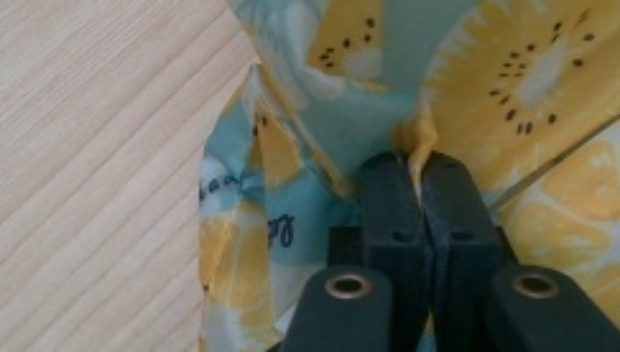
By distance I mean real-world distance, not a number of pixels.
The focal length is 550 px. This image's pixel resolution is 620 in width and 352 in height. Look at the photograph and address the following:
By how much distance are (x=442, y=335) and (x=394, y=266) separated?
0.01 meters

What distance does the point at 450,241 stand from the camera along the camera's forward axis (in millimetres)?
77

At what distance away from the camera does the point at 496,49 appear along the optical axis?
0.10 meters

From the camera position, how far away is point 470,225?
0.08 meters

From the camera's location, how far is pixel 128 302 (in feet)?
0.44

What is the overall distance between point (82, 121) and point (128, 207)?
3.6cm

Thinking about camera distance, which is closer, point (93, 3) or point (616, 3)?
point (616, 3)

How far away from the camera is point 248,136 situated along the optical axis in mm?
123

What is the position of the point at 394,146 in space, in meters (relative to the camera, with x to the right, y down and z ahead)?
(0.016, -0.006, 0.102)

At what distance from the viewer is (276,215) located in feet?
0.34

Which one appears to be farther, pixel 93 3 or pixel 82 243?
pixel 93 3

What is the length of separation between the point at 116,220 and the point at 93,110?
38 mm

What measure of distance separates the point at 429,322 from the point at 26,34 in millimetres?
169

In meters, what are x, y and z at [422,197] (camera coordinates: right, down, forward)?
(0.019, 0.004, 0.091)

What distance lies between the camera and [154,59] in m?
0.16

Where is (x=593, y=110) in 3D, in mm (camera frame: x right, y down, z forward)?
(55, -13, 103)

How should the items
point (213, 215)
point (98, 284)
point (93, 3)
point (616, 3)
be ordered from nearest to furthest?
1. point (616, 3)
2. point (213, 215)
3. point (98, 284)
4. point (93, 3)

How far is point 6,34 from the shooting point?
0.19 m

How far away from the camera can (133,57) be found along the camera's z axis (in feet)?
0.55

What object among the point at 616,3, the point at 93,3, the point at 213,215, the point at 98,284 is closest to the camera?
the point at 616,3

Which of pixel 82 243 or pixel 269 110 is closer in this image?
pixel 269 110

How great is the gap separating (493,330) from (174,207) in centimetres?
9.2

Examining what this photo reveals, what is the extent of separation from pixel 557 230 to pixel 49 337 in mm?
117
